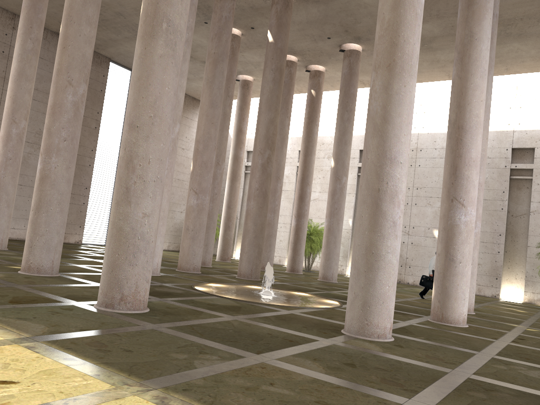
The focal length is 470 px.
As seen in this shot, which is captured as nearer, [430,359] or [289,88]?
[430,359]

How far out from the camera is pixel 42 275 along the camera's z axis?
1052 cm

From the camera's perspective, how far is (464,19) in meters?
11.4

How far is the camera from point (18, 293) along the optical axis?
7.87 metres

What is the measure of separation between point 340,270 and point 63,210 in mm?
18819

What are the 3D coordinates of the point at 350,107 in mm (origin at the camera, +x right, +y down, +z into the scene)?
(3564, -4191, 20590)

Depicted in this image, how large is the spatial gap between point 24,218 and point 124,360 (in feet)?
68.4

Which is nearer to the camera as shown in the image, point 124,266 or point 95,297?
point 124,266

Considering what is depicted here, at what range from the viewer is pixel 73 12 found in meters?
11.0

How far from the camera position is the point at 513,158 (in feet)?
75.3

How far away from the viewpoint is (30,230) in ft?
34.8

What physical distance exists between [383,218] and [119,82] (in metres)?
23.4

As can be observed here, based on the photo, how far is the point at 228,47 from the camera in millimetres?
16978

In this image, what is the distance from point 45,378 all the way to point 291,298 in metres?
8.63

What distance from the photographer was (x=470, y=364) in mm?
6668

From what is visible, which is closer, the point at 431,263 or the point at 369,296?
the point at 369,296

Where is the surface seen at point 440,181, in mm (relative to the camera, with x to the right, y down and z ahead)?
(8966, -1123, 24580)

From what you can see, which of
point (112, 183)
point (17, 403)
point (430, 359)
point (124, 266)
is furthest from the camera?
point (112, 183)

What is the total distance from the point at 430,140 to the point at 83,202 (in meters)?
19.1

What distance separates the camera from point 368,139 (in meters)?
8.13

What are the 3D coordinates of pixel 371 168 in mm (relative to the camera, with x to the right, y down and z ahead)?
(1729, -579, 7966)

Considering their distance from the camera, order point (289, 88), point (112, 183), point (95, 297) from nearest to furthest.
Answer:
point (95, 297), point (289, 88), point (112, 183)

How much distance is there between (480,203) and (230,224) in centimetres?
1455
